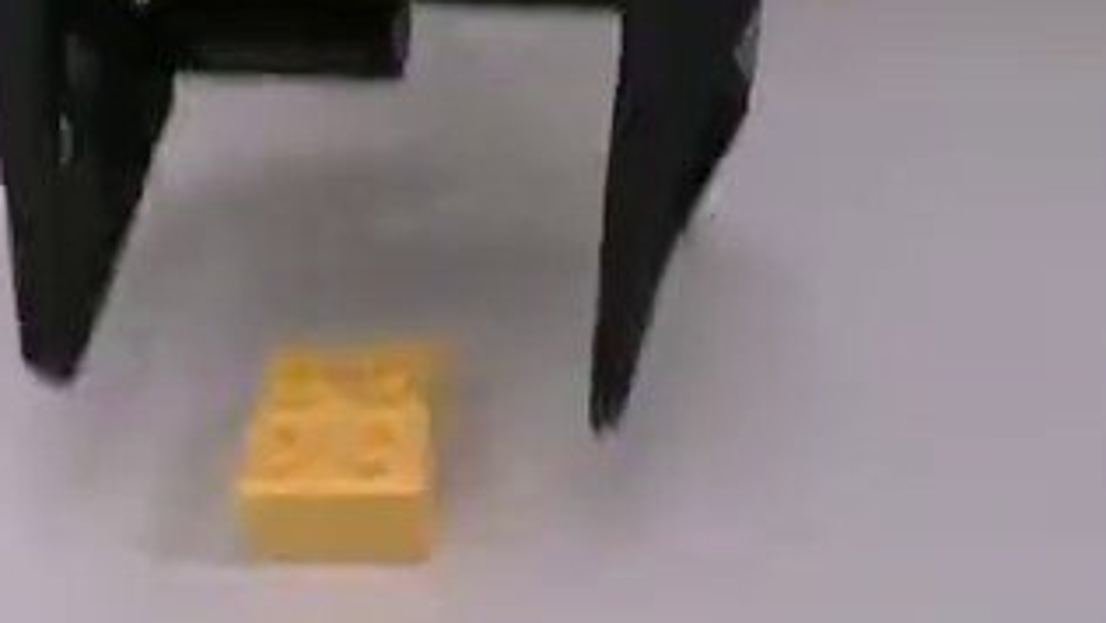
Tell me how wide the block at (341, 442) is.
33 millimeters
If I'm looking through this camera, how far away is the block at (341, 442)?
242 millimeters
